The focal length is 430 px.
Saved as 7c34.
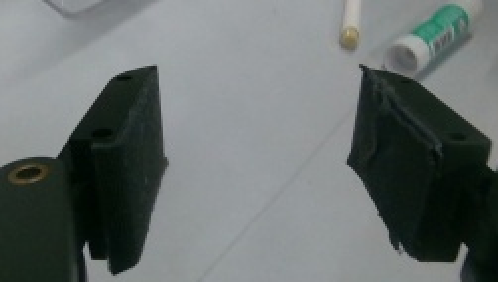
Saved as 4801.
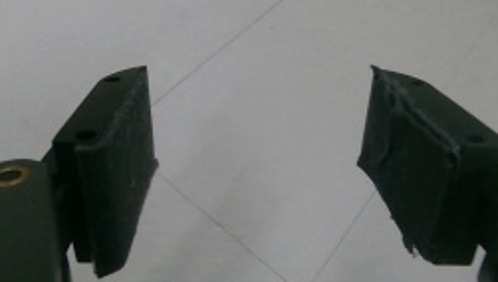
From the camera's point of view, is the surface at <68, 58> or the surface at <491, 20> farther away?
The surface at <491, 20>.
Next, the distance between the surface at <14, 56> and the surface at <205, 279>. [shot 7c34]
16.4 cm.
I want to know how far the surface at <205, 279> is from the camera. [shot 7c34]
18.6 cm.
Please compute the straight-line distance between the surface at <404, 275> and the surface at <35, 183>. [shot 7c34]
18.1 cm.
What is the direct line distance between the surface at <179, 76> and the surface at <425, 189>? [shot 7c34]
18.9 cm.
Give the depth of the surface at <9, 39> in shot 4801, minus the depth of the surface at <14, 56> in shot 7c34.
-5.3 cm.
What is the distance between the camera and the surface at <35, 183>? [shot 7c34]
7.3 cm.
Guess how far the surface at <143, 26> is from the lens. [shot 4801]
20.0 cm.
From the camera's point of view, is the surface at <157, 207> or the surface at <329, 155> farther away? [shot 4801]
The surface at <329, 155>.
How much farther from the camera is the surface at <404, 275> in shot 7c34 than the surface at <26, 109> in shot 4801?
3.8 cm.
